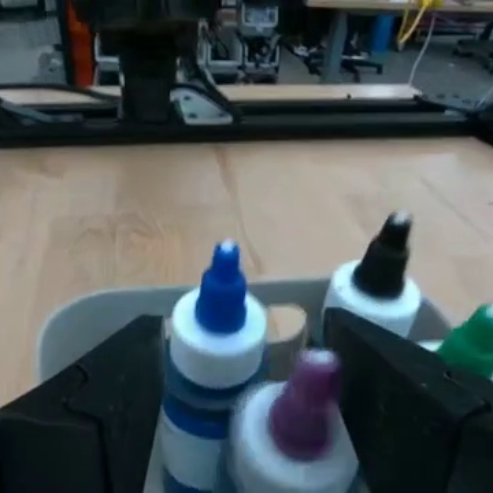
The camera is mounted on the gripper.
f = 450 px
Which side would I find the green-tipped bottle at (470, 349) on relative to my fingers, left or right?
Going by the photo, right.
What is the current distance between the fingertips and the purple-tipped bottle at (291, 449) (centimetres)?
2.9 cm.
What lateral offset separates the blue-tipped at (221, 308) from the gripper's fingertips (centimetres)?
It's 0.6 cm to the left.
Measured only along the gripper's pointing direction, how far away from the fingertips is the blue-tipped at (221, 308) (centimetres)?
0.6 cm or so.
